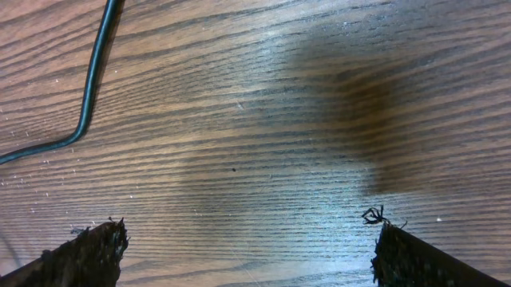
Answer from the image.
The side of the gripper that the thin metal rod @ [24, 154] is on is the left.
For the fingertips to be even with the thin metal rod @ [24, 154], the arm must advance 74 mm.
